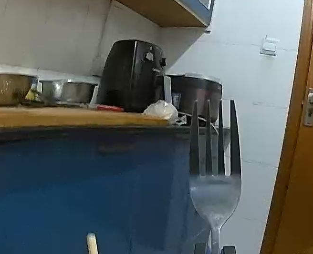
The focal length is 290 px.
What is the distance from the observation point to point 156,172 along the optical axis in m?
0.92

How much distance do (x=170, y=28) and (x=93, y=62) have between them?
23.24 inches

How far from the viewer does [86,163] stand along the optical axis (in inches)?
25.16

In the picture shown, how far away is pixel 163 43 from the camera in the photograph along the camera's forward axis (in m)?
1.69

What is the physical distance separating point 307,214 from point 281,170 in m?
0.26

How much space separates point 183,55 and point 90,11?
0.62m

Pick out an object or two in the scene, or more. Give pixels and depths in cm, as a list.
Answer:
- counter [77, 132]: 60.0 cm
- steel fork [215, 167]: 14.0 cm

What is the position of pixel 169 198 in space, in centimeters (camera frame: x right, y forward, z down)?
(4.6, 102.6, 25.4)

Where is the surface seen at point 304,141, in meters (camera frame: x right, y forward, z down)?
(0.699, 1.270, 0.055)

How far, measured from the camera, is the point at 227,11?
1514 millimetres

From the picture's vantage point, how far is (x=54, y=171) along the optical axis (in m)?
0.56

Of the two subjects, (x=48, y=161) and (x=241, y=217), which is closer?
(x=48, y=161)

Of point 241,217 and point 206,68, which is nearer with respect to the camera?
point 241,217

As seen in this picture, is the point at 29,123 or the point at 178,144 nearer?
the point at 29,123

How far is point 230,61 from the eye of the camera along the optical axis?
4.919 feet

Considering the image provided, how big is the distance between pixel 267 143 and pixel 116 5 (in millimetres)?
1013

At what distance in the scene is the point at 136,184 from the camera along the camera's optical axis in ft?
2.72

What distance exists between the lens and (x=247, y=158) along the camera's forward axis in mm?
1439
